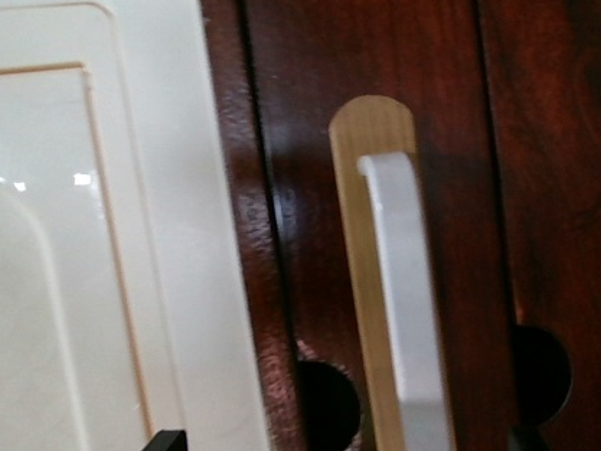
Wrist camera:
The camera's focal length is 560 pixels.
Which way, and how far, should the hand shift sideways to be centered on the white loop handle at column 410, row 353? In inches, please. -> right by 0.8in
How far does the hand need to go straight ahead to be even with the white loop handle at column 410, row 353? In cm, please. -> 1.1cm
